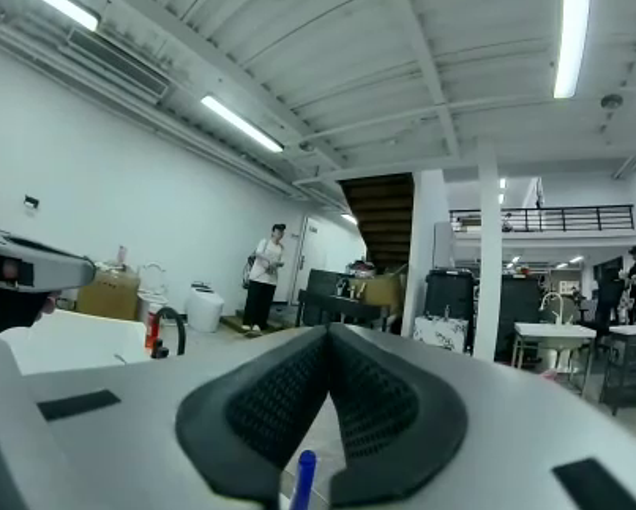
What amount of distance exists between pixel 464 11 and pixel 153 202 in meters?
4.066

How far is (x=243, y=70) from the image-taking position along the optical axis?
6.353 ft

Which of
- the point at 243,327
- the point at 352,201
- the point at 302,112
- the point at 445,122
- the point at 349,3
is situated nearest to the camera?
the point at 349,3

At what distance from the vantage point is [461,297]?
2.543m

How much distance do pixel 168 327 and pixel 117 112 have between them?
2916 mm

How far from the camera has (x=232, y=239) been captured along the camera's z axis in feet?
13.513

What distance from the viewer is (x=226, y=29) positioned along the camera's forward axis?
1433 mm

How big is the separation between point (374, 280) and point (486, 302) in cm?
131.4

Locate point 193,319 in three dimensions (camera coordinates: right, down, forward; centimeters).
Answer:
(-179.2, 98.4, 330.7)

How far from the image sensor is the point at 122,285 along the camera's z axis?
2109 mm

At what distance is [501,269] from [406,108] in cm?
200.1

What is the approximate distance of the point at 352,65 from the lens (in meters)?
1.716

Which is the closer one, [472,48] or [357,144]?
[472,48]

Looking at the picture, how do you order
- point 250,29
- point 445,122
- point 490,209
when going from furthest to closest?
point 490,209 → point 445,122 → point 250,29

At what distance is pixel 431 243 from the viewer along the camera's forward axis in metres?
3.641

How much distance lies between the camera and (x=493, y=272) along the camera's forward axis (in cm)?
217.9

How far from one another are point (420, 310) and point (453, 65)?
291.5 cm

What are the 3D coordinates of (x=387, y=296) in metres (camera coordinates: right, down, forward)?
(0.845, 0.520, 2.904)

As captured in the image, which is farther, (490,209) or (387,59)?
(490,209)

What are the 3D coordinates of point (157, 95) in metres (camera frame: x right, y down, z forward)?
(-1.952, -1.778, 2.111)

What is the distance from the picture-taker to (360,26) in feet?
4.218

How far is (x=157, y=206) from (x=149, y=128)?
3.613 feet

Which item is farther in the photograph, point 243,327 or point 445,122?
point 243,327
